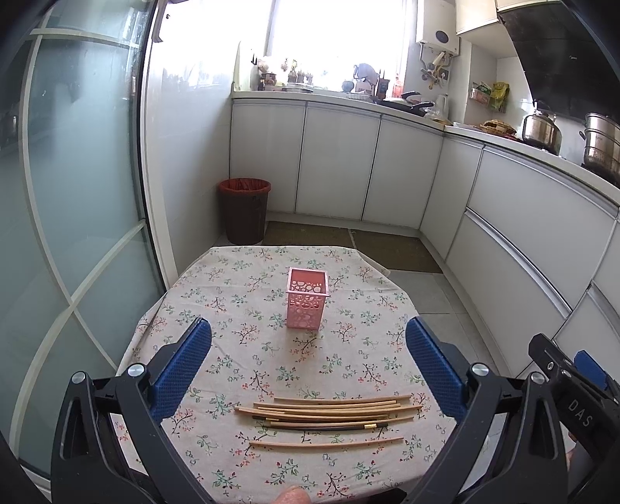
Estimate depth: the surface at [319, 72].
142.6 centimeters or so.
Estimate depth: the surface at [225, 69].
82.9 centimeters or so.
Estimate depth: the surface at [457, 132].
95.7 centimeters or so.
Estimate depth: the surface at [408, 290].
104.0 centimeters or so.
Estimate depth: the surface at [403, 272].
115.9 centimeters or so.
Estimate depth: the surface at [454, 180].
104.8 centimeters or so.
